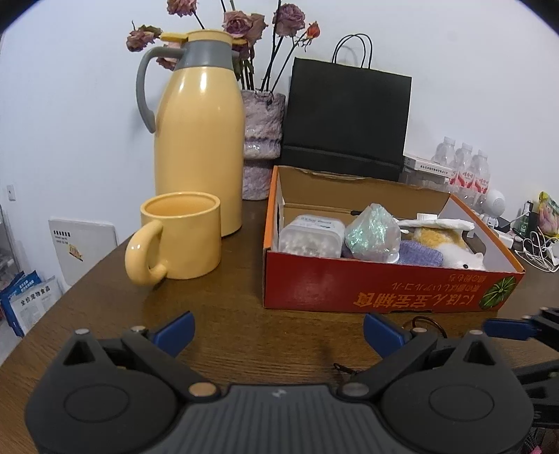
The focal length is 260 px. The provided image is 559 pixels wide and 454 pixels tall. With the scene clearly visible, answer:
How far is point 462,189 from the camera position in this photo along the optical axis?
0.543m

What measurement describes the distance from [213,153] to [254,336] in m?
0.241

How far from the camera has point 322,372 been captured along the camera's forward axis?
18.5 cm

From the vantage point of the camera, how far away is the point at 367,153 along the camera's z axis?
0.488 meters

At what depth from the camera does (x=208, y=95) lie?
0.936 ft

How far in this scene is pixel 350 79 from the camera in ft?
1.406

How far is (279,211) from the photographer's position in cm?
34.2

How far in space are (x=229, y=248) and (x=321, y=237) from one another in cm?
14.9

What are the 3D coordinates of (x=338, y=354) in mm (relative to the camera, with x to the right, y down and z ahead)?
(49, 86, 203)

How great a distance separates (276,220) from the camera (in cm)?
28.2

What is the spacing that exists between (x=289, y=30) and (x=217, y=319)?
478 millimetres

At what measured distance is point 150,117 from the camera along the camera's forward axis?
28.2 centimetres

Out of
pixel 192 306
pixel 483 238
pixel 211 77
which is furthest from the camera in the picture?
pixel 483 238

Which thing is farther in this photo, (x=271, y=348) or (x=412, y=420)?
(x=271, y=348)

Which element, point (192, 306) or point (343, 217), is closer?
point (192, 306)

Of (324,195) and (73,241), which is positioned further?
(73,241)

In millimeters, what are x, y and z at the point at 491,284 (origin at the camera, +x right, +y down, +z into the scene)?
(245, 38, 225)

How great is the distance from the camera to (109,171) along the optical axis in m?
0.668

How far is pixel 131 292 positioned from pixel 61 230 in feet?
3.018

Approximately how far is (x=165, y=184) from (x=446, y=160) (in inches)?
24.78

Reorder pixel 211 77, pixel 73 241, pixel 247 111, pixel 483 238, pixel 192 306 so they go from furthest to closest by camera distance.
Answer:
pixel 73 241, pixel 247 111, pixel 483 238, pixel 211 77, pixel 192 306

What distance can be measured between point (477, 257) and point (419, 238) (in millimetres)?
82

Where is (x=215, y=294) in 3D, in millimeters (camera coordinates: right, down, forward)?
(-68, 44, 262)
